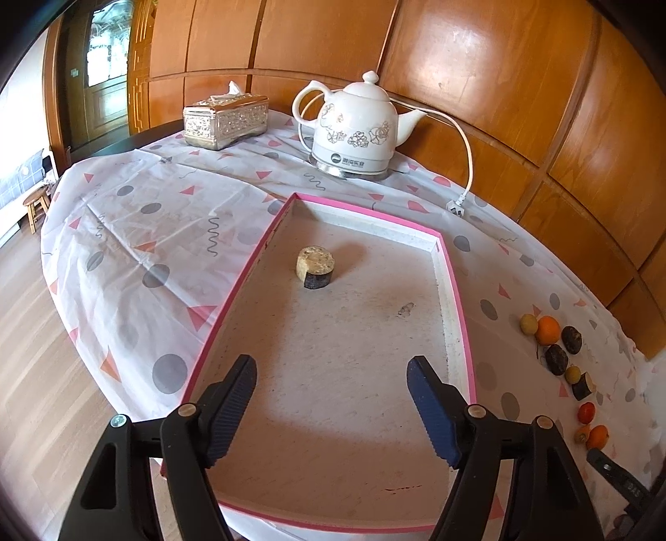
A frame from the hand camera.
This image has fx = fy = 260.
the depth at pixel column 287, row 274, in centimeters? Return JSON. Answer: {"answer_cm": 23.0}
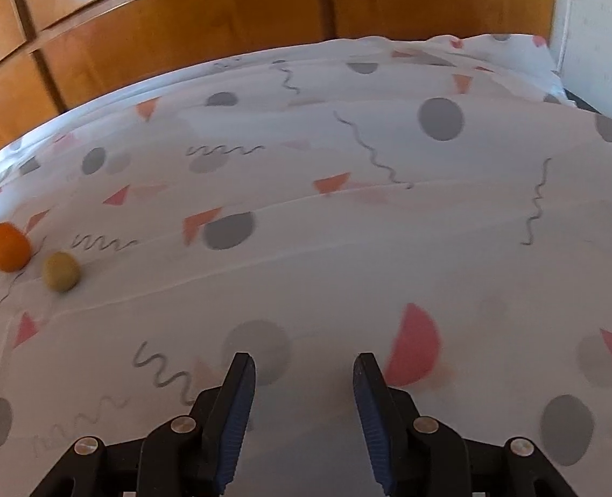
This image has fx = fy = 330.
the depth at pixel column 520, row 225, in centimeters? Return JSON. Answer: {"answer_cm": 16.2}
